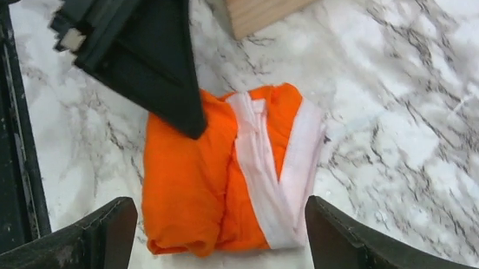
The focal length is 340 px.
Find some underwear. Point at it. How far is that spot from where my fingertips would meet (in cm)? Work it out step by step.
Where the fingertips would meet: at (220, 206), depth ~ 14.9 cm
Underwear: at (229, 189), depth ~ 21.1 cm
Ahead = object depth - fingertip depth = 21.1 - 14.9 = 6.2 cm
Right of the fingertips ~ 0.3 cm
Down from the fingertips ~ -0.2 cm
Distance = sqrt(ahead**2 + right**2 + down**2) = sqrt(6.2**2 + 0.3**2 + (-0.2)**2) = 6.2 cm
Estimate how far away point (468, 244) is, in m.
0.198
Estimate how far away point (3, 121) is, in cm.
30.1
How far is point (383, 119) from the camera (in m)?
0.234
